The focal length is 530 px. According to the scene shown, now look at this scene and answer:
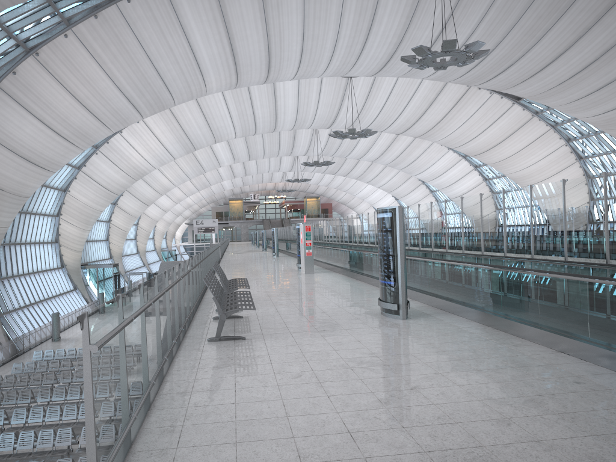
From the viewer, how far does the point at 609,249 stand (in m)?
7.65

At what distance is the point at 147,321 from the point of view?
17.9ft

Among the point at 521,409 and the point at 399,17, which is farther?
the point at 399,17

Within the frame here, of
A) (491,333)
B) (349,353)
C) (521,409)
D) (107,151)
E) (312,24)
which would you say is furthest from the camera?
(107,151)

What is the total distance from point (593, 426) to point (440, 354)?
8.09 ft

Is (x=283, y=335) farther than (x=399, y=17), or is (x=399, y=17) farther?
(x=399, y=17)

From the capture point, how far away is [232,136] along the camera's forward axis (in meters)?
51.0

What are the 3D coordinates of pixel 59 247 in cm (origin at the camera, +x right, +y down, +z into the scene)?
(-2145, 143, 4611)

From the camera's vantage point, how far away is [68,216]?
150ft

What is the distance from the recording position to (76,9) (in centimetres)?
2333

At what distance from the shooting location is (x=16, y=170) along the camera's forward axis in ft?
94.3

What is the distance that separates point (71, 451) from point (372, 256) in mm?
10518

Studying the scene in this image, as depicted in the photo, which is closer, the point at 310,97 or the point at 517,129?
the point at 310,97

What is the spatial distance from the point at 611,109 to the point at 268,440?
127 ft

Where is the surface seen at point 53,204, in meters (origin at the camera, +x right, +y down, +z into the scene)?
(-20.70, -2.18, 43.46)

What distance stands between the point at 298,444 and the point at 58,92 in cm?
2735

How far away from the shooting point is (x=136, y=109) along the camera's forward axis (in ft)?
101

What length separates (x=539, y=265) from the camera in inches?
352

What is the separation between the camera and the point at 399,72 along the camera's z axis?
117 ft

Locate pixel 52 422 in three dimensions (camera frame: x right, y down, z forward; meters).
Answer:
(-9.18, 6.87, 19.14)

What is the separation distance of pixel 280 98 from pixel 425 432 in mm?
43661

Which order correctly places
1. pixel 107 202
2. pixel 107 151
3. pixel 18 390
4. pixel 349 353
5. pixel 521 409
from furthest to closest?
pixel 107 202 > pixel 107 151 > pixel 18 390 > pixel 349 353 > pixel 521 409

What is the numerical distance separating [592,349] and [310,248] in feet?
46.5
